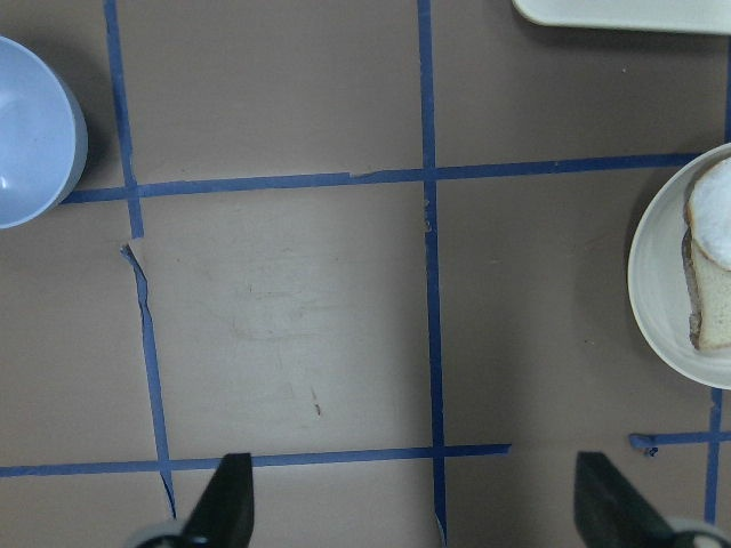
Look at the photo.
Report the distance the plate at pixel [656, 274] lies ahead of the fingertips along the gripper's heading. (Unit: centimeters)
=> approx. 27.7 centimeters
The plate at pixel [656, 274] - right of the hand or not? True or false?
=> true
